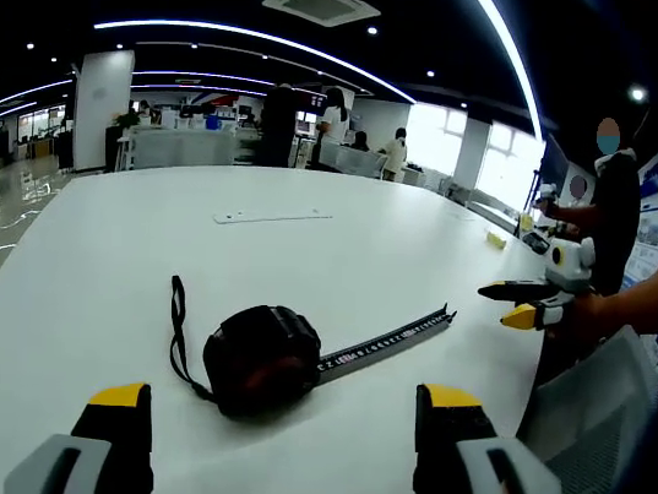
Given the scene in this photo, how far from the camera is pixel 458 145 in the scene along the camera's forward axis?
17.465 ft

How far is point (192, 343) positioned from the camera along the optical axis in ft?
0.700

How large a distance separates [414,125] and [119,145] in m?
6.505

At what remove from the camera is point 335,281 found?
0.385 metres

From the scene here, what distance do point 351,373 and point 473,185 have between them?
20.018ft

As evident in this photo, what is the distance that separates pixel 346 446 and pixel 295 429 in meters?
0.044

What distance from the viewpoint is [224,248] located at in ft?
1.284

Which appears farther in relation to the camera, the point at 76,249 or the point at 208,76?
the point at 208,76

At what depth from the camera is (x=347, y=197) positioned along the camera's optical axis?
896 millimetres

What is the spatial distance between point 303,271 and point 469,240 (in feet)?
2.485

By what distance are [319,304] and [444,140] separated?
661.9cm

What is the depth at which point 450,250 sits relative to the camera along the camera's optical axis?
0.685 metres

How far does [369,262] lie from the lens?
1.550 ft

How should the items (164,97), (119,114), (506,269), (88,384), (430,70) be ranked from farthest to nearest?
(164,97) → (430,70) → (119,114) → (506,269) → (88,384)

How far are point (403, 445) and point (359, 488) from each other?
59 millimetres

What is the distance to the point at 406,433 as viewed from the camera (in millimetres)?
182

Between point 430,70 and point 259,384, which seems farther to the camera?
point 430,70

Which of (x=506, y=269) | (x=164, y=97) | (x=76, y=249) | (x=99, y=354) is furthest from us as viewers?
(x=164, y=97)

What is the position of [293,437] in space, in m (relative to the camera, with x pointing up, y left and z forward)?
(-0.148, 0.023, 0.160)

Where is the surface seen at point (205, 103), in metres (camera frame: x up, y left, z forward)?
(3.796, 3.010, 5.351)

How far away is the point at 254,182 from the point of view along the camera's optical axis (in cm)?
82.2

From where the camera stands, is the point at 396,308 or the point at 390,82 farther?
the point at 390,82

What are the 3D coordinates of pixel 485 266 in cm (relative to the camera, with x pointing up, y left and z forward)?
(-4.6, -47.1, 66.7)
